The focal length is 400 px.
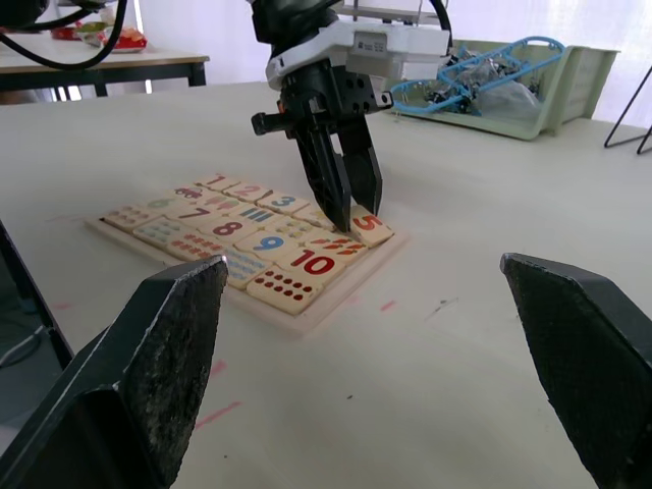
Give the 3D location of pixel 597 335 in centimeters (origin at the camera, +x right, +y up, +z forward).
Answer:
(4.6, -1.6, 6.6)

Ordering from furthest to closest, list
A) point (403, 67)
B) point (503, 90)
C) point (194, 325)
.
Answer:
point (503, 90)
point (403, 67)
point (194, 325)

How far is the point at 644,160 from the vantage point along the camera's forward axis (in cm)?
45.2

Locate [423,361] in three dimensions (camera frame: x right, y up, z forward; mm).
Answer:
(45, -55, 183)

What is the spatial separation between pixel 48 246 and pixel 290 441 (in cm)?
22.2

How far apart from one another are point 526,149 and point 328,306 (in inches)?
15.10

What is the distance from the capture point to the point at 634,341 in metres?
0.06

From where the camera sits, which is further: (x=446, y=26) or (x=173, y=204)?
(x=173, y=204)

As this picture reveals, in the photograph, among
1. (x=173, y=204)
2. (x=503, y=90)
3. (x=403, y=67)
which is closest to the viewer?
(x=403, y=67)

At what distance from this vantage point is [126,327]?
65 mm

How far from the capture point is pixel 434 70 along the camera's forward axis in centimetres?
22.7

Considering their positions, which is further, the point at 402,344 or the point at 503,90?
the point at 503,90

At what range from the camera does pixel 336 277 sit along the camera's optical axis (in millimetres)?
235

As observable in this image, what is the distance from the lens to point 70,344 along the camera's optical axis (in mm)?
187

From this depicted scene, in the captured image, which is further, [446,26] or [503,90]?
[503,90]

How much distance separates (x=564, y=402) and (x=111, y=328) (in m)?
0.08

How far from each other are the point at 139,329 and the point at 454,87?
62.6 centimetres

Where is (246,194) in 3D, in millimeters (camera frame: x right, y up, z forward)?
(-65, 39, 328)

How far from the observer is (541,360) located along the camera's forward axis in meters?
0.09

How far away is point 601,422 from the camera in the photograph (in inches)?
2.61

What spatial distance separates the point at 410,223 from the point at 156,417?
260 millimetres

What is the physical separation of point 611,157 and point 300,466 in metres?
0.50

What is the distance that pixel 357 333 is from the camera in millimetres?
199
